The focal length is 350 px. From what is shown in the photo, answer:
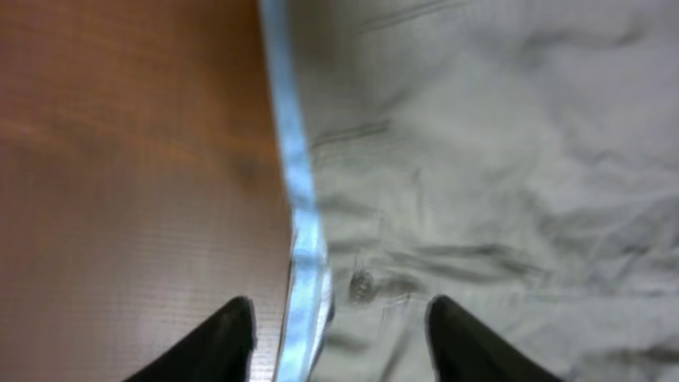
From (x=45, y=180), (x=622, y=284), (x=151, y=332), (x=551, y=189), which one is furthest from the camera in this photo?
(x=622, y=284)

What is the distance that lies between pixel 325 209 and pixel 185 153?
0.280 ft

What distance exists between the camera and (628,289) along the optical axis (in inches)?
11.29

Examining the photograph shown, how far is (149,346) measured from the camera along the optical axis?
0.193m

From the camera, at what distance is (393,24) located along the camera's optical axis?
8.26 inches

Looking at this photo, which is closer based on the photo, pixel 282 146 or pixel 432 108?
pixel 282 146

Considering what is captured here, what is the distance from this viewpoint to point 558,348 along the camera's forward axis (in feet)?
0.898

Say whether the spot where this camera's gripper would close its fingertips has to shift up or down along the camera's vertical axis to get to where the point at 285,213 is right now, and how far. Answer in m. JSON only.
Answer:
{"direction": "up", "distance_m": 0.020}

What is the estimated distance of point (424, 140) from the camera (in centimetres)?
22.4

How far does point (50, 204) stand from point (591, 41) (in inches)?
14.13

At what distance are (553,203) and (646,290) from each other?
13.3 centimetres

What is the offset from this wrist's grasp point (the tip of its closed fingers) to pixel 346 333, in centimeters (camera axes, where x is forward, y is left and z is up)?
(12.9, -0.4, -5.9)

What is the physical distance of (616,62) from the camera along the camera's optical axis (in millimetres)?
257

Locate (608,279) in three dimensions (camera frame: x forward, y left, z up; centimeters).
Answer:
(27.9, -21.8, -7.2)

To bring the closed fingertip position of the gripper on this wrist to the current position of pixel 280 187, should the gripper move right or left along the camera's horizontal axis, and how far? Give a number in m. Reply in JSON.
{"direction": "left", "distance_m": 0.035}

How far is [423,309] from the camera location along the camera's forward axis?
0.237 m

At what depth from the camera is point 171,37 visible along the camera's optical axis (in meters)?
0.180

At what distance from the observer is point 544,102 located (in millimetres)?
245

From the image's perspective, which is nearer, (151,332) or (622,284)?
(151,332)

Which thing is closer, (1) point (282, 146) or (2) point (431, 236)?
(1) point (282, 146)

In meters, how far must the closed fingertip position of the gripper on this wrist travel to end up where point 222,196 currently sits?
0.124

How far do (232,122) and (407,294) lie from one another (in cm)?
15.6

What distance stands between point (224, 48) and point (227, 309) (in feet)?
0.505

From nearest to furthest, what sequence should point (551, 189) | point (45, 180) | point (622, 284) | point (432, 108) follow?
point (45, 180), point (432, 108), point (551, 189), point (622, 284)

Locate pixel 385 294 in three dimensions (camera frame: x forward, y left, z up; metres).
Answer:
(0.228, -0.029, -0.068)

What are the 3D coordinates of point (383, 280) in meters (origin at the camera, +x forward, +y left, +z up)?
(0.227, -0.027, -0.059)

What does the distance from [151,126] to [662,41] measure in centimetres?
37.1
